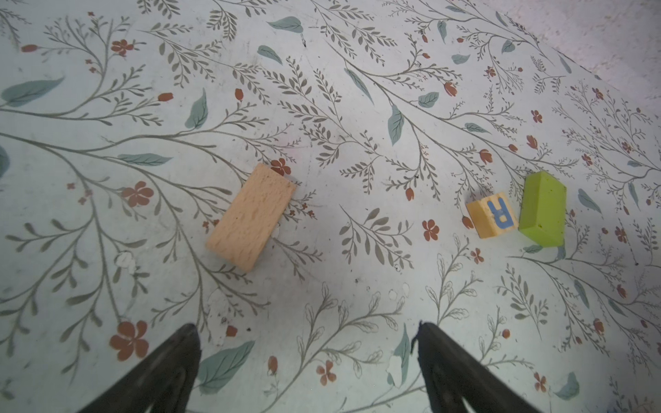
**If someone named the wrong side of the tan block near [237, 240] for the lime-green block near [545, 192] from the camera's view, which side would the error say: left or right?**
left

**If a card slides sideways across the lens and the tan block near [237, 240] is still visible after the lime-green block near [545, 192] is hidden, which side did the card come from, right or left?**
right

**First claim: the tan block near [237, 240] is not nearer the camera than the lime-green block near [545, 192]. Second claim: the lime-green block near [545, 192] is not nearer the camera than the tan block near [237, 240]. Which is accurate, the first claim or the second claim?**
the second claim

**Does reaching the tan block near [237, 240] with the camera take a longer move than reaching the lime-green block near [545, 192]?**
no

